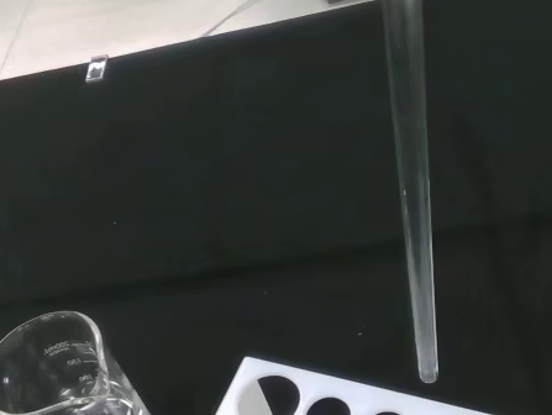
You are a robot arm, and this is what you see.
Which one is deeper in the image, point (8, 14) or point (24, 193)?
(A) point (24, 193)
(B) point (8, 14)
B
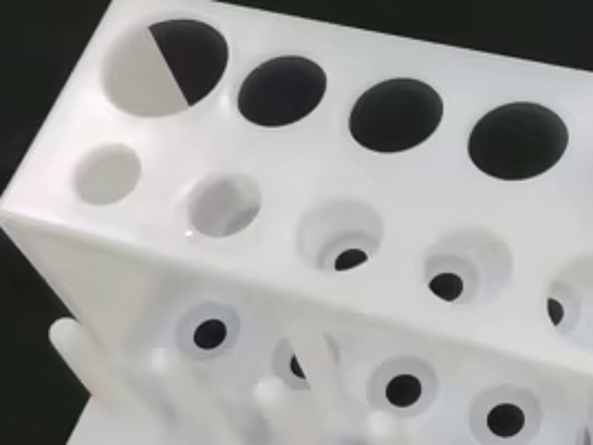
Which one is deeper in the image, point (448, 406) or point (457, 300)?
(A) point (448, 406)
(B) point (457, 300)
A
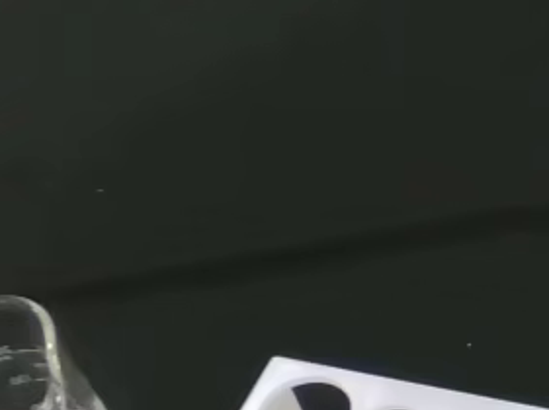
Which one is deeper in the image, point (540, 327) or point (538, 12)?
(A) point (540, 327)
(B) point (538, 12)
B
